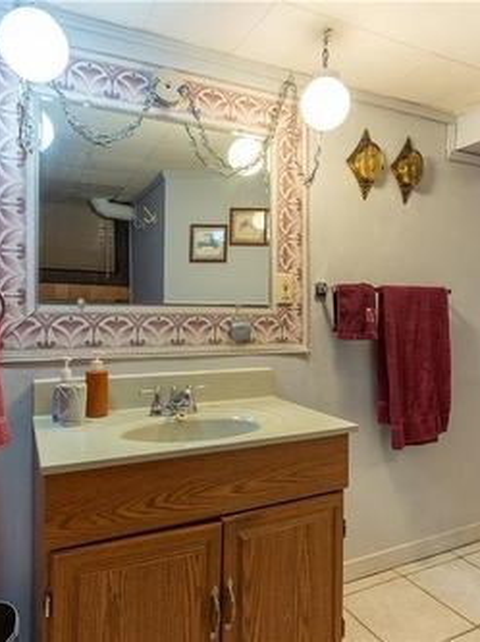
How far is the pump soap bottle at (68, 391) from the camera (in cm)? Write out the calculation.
Opposite edges: (68, 358), (68, 425)
True size ≈ 19.2 cm
Size in pixels = 425 − 358 = 67 px
Focal length ≈ 500 px
Distance from the camera = focal length × true size ÷ size in pixels = 500 × 19.2 ÷ 67 = 143.3 cm
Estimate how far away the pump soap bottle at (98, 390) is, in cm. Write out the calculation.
Opposite edges: (97, 356), (97, 418)
True size ≈ 18.6 cm
Size in pixels = 418 − 356 = 62 px
Distance from the camera = focal length × true size ÷ size in pixels = 500 × 18.6 ÷ 62 = 150.0 cm
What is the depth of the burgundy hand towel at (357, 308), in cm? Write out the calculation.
Opposite edges: (354, 283), (354, 340)
True size ≈ 22.0 cm
Size in pixels = 340 − 283 = 57 px
Distance from the camera = focal length × true size ÷ size in pixels = 500 × 22.0 ÷ 57 = 193.0 cm
